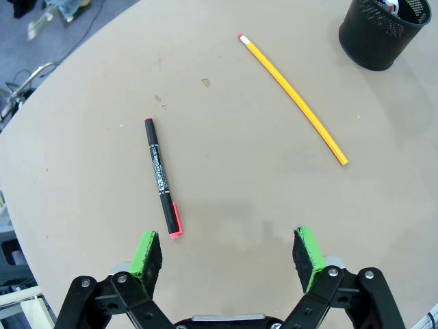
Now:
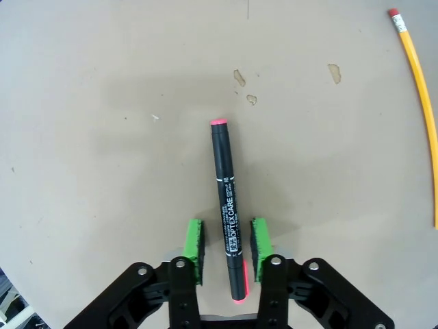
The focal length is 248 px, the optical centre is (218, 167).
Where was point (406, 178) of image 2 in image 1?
[280, 128]
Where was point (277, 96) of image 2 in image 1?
[176, 102]
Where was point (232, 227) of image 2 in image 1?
[158, 173]
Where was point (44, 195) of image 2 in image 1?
[64, 181]
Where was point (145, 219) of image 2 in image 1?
[117, 183]
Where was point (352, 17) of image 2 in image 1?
[214, 51]
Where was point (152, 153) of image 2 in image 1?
[121, 143]
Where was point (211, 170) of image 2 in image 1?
[148, 146]
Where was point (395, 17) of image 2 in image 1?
[241, 38]
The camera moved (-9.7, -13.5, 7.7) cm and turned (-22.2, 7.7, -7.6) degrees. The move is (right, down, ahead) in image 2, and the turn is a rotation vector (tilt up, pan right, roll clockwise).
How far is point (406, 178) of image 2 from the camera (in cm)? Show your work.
Match in image 1: (280, 128)
Lens distortion: too large to triangulate
Depth ≈ 14.7 cm
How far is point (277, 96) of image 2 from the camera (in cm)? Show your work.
Match in image 1: (176, 102)
Lens distortion: small
Corrected for the turn = (176, 102) rotated by (22.2, -7.7, 7.6) degrees = (146, -33)
Shift in x = 146 - 277 = -131 px
Pixels from centre = 146 - 218 = -72 px
Depth = (focal length × move right - pixels from centre × move ahead) / shift = (248 × (-9.7) - (-72) × 7.7) / (-131) = (-2405.6 - (-554.4)) / (-131) = -1851.2 / (-131) = 14.1 cm
